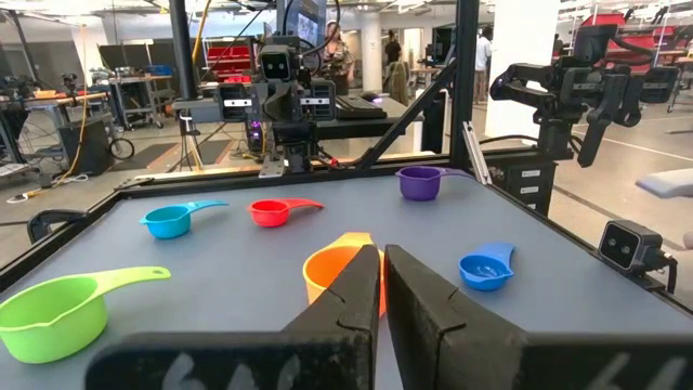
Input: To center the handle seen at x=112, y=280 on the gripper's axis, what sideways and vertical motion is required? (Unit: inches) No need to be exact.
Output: The alignment correction needed for the handle seen at x=112, y=280 in gripper coordinates is 10 inches left and 6 inches down.
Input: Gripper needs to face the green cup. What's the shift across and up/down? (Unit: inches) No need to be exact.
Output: The offset is 12 inches left and 6 inches down.
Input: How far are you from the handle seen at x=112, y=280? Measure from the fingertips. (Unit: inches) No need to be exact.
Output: That's about 14 inches.
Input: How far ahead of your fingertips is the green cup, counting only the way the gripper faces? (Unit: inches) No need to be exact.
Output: Estimated 8 inches.
